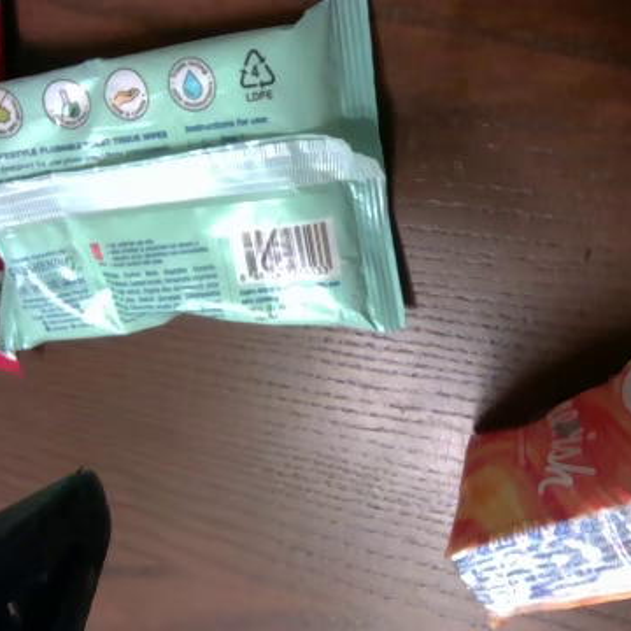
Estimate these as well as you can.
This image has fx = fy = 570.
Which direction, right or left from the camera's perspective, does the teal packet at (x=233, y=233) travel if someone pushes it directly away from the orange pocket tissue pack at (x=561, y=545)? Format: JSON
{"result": "left"}
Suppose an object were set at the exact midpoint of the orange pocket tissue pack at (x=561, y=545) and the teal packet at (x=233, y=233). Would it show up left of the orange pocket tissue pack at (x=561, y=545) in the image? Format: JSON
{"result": "yes"}
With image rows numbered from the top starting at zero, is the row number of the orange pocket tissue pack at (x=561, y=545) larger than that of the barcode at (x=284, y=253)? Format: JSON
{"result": "yes"}
